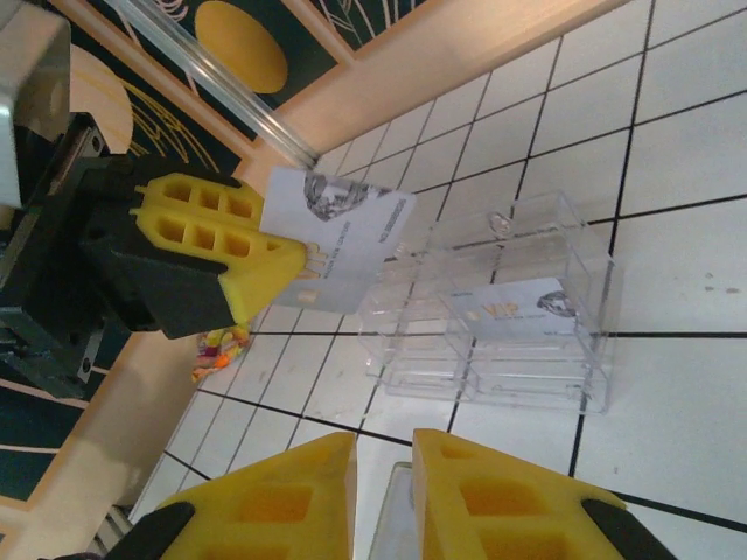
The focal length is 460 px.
Q: In the wrist view, how should the gripper be shifted to sit in line with the white card seen at (348, 222)?
A: Approximately 0.5 in left and 0.6 in up.
Q: what's the forward distance to the white card seen at (348, 222) from the fingertips along the gripper's axis
A: Still 4.1 in.
